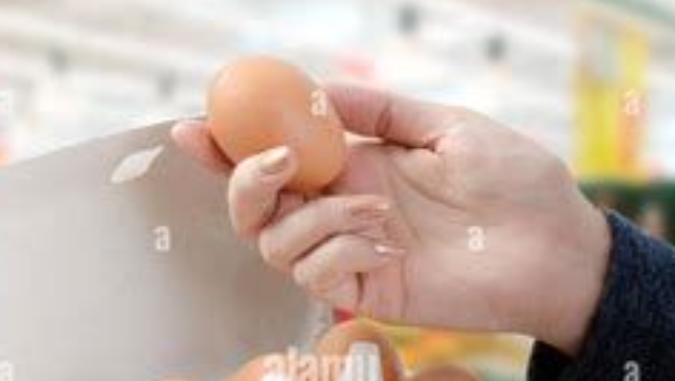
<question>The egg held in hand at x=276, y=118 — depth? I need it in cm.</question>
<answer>Around 74.5 cm</answer>
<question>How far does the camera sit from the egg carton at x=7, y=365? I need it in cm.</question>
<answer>Around 77.2 cm</answer>
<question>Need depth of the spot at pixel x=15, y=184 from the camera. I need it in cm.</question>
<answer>Around 75.2 cm</answer>
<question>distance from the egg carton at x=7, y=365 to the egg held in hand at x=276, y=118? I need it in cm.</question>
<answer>Around 14.1 cm</answer>
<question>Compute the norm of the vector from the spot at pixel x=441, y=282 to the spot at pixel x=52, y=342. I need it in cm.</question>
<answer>Around 15.4 cm</answer>
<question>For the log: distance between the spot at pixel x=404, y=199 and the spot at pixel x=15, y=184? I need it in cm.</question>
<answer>Around 15.3 cm</answer>
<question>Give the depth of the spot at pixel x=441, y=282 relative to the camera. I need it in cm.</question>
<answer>Around 78.7 cm</answer>
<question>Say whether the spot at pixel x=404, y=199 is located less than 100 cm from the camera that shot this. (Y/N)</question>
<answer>Y</answer>
